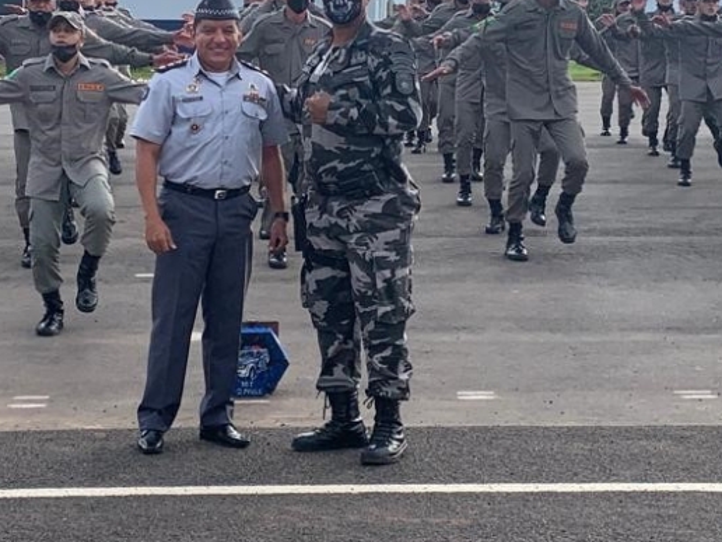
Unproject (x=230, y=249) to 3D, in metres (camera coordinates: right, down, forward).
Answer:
(-0.60, -0.10, 7.25)

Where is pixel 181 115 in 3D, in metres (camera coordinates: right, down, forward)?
(-0.82, -0.71, 7.16)

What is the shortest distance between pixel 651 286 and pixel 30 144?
4621 mm

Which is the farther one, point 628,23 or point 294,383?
point 628,23

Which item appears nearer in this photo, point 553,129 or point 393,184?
point 393,184

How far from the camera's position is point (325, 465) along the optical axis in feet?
22.6

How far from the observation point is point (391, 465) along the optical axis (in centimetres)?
684

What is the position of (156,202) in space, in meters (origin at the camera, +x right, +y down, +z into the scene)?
(-0.93, -0.31, 7.09)

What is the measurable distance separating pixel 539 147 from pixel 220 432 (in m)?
6.39

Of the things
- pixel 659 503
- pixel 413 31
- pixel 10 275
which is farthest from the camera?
pixel 413 31

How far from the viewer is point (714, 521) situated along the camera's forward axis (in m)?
6.00

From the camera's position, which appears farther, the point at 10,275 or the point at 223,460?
the point at 10,275

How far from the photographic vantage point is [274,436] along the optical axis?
7.38m

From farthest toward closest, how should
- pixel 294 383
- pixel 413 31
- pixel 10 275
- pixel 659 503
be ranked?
pixel 413 31, pixel 10 275, pixel 294 383, pixel 659 503

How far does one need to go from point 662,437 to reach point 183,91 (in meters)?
2.73

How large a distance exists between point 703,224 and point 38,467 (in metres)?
9.13

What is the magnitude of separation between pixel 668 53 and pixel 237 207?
12781 millimetres

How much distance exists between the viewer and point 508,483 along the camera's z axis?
652cm

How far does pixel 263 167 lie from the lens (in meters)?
7.51

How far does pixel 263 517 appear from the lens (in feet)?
20.0

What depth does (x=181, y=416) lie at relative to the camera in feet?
25.7

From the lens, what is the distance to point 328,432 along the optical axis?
23.5ft

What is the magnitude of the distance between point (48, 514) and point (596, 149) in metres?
16.5
